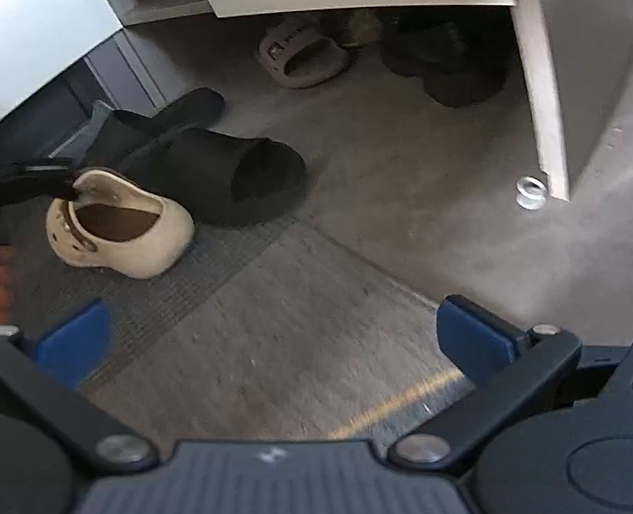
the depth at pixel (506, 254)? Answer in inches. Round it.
Its depth is about 16in.
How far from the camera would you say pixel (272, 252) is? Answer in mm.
It's 518mm away.
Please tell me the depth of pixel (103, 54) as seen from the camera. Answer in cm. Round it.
About 77cm from the camera.
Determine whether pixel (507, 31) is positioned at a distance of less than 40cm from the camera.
No.
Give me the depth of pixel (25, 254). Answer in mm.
The camera is 756mm from pixel (25, 254).
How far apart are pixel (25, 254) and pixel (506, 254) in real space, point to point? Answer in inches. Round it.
Approximately 29in.
